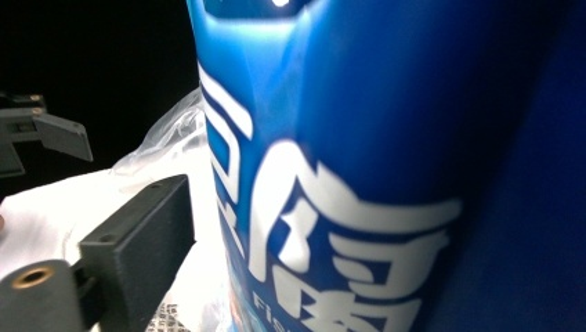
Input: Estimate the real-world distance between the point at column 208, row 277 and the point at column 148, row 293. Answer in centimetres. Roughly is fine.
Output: 14 cm
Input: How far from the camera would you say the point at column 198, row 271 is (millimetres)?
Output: 203 mm
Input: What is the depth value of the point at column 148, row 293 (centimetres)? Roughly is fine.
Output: 7 cm
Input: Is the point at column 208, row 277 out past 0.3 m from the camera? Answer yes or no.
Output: no
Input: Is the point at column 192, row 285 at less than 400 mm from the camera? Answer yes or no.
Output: yes
